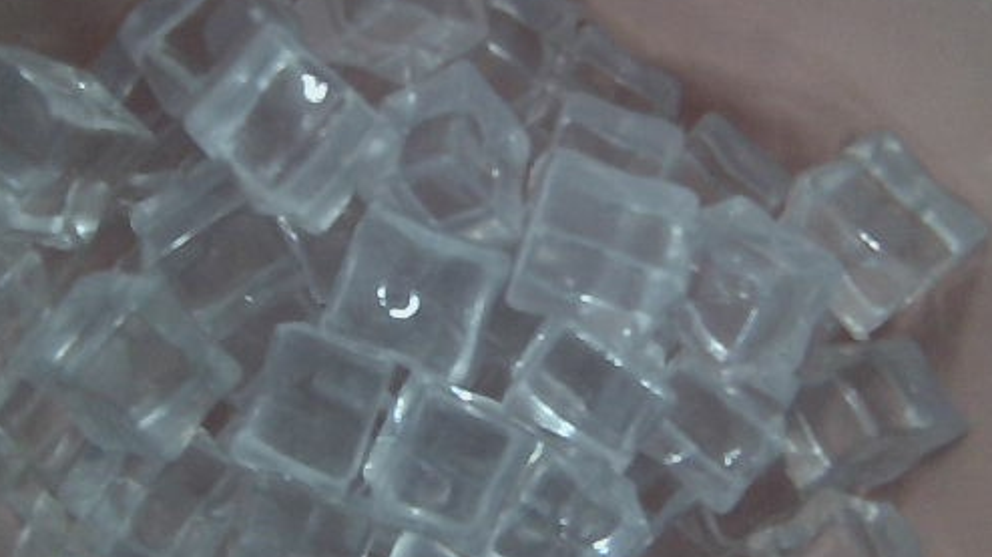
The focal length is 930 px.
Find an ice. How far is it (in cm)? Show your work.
Location: (872, 204)
Opposite edges: (830, 162), (925, 289)
Apparent size = √((925 − 830)² + (289 − 162)²) = 159 px
Physical size ≈ 2.5 cm
Depth = focal length × physical size ÷ apparent size = 930 × 2.5 ÷ 159 = 14.6 cm
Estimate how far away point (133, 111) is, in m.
0.148
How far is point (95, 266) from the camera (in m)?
0.150
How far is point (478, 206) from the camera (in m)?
0.149
